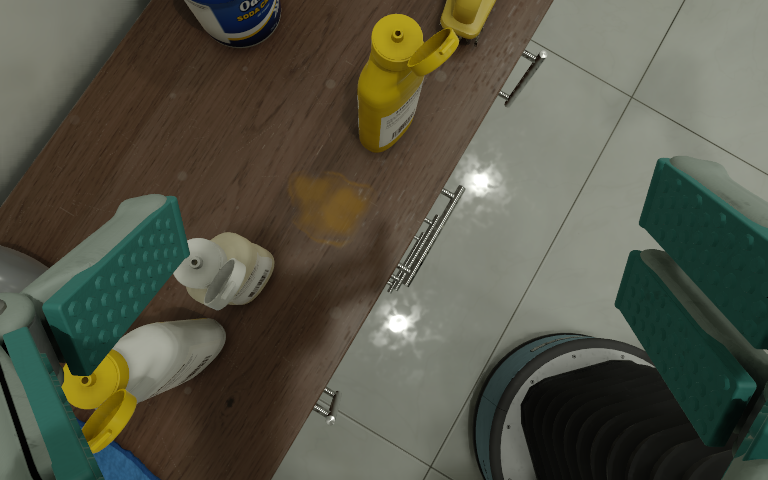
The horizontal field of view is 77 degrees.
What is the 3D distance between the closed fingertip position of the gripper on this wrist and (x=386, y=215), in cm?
43.0

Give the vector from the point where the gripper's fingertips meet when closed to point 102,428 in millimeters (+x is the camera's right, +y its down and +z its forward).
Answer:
(-189, 126, 185)

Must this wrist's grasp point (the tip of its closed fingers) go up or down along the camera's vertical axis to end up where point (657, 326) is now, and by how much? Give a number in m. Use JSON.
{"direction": "down", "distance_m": 0.023}

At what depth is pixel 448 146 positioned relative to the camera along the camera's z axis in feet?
1.880

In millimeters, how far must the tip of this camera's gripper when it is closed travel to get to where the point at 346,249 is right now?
425

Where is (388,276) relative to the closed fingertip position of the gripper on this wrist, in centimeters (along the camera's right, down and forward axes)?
(0.0, 4.4, 42.0)

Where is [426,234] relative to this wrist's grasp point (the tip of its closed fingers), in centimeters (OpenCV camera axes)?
(7.7, -0.8, 80.4)

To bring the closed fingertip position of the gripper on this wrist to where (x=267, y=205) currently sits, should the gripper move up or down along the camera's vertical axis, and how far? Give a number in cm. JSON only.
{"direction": "up", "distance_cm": 3.7}

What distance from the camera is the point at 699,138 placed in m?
1.439

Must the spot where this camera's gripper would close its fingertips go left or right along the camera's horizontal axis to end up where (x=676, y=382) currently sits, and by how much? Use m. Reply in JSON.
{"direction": "right", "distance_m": 0.060}

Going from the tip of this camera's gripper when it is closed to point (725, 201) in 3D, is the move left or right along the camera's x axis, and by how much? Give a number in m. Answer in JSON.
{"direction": "right", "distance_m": 0.062}

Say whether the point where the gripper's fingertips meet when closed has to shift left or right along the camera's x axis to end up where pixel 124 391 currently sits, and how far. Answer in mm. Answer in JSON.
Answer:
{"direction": "left", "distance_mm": 174}

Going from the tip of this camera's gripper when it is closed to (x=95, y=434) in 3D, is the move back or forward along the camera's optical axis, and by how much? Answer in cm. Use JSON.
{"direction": "forward", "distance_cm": 18.5}

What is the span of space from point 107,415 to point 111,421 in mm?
39

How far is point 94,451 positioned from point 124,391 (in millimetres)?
37

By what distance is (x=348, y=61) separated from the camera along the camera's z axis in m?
0.582

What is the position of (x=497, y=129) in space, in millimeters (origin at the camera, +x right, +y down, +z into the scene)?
(333, -325, 1418)

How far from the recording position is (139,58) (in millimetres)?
573

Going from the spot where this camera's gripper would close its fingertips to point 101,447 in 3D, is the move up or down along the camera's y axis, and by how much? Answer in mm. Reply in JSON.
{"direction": "down", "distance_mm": 129}

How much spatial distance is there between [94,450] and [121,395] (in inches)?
1.67
